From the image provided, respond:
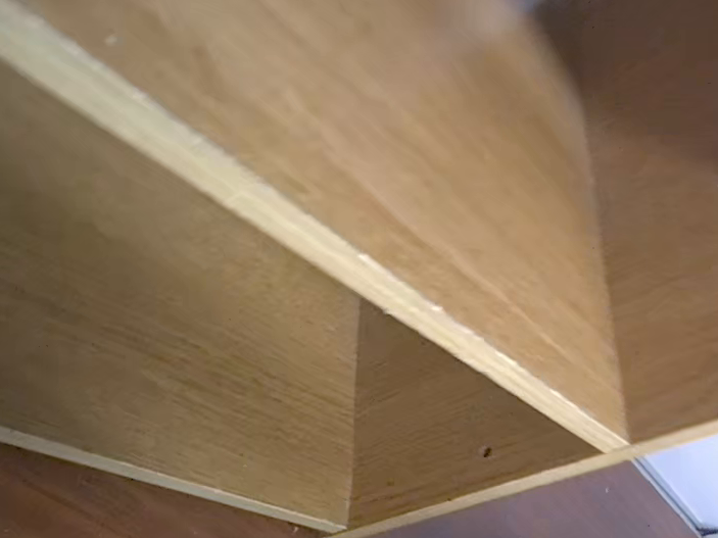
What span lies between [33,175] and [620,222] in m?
0.240

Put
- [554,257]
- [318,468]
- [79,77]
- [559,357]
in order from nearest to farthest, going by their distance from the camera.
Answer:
[79,77] < [559,357] < [554,257] < [318,468]

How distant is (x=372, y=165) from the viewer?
0.183m

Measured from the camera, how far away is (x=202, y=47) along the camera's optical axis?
0.501 ft

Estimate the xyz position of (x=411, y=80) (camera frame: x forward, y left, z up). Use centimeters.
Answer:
(21.5, -1.8, 5.2)

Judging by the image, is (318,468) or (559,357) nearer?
(559,357)

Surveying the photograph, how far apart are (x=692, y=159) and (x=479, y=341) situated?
15.8 cm

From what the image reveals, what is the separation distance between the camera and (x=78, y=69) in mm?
132

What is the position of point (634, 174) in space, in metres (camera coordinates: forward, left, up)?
(0.305, -0.129, 0.041)

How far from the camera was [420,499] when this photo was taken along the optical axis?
1.065ft

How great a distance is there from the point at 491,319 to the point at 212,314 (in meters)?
0.171

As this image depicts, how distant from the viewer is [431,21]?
0.241 metres

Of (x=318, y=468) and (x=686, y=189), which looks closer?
(x=686, y=189)

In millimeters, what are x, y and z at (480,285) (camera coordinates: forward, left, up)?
(205, -38, -5)

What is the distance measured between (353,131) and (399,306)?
0.043 metres

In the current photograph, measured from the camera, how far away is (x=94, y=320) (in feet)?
0.980

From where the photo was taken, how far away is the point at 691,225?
10.73 inches

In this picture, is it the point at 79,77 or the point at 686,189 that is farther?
the point at 686,189

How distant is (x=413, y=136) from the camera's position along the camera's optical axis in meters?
0.203

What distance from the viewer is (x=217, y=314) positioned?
1.113ft

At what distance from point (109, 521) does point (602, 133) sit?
26.8 centimetres

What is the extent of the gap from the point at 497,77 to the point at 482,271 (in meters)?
0.096

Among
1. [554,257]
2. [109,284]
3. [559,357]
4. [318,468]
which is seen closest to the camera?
[559,357]
